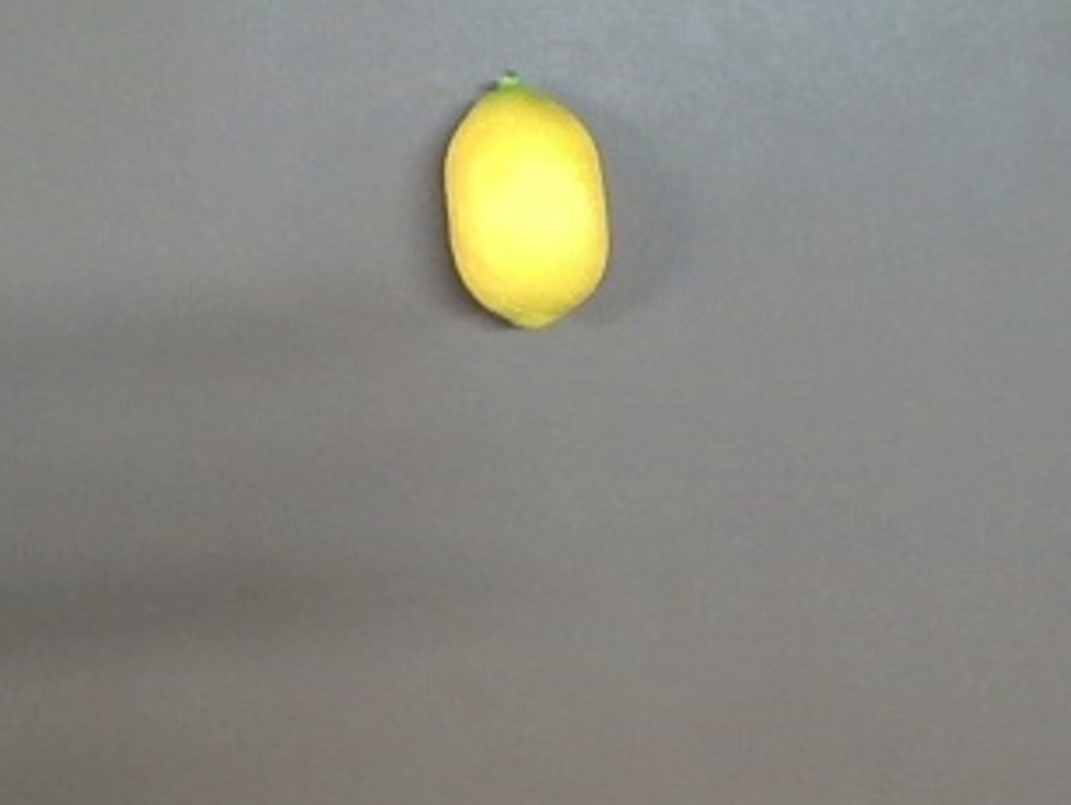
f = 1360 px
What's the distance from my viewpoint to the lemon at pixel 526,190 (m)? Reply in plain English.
The lemon at pixel 526,190 is at a depth of 0.483 metres.
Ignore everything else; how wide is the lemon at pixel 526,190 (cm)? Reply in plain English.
The estimated width of the lemon at pixel 526,190 is 5.6 centimetres.
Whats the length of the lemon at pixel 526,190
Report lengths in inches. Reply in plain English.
A ruler laid along the lemon at pixel 526,190 would read about 3.6 inches.
